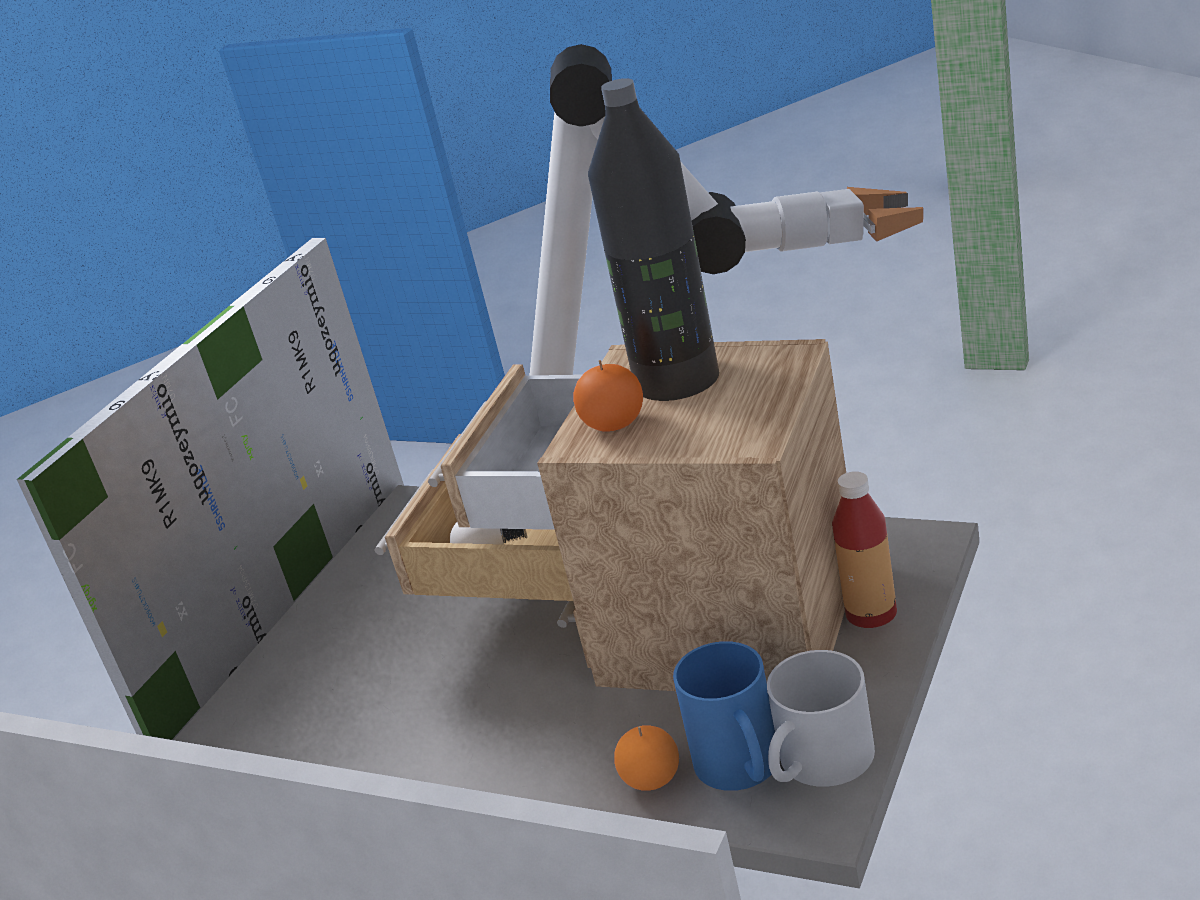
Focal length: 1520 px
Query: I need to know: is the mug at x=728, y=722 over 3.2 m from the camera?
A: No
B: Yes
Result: A
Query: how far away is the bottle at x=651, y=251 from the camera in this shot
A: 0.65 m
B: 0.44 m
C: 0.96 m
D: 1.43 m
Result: D
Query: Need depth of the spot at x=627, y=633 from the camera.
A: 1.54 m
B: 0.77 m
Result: A
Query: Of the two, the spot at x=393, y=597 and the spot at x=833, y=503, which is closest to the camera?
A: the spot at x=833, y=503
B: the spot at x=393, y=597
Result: A
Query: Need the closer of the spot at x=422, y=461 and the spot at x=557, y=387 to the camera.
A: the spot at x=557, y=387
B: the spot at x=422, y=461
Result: A
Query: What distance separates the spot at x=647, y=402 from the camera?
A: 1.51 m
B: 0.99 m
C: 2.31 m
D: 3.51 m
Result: A
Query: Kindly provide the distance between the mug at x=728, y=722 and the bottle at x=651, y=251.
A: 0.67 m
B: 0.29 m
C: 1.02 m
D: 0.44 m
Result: D
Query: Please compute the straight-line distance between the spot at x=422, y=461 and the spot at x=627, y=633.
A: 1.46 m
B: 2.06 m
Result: B
